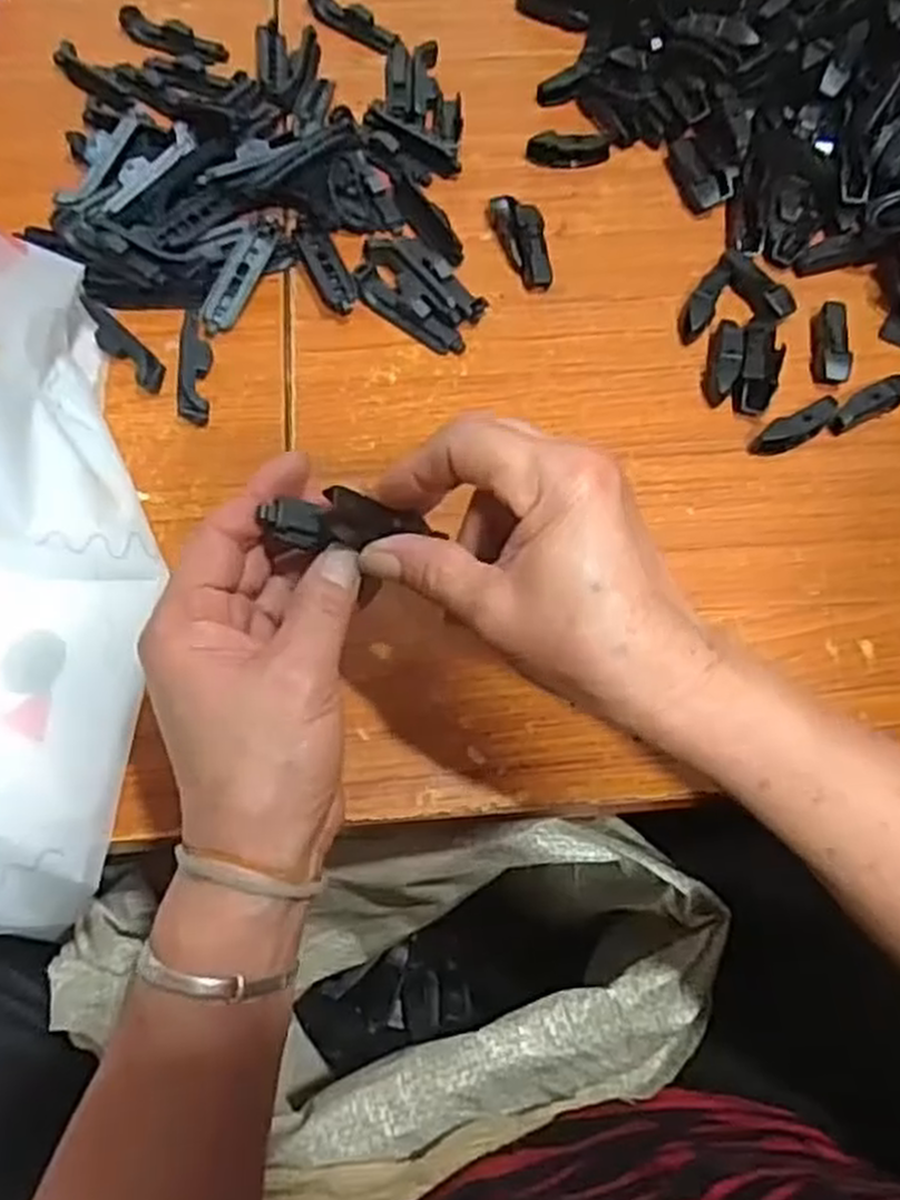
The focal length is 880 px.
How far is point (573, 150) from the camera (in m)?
0.547
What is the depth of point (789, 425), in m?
0.467
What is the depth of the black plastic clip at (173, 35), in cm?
58.5
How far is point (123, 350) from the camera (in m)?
0.482
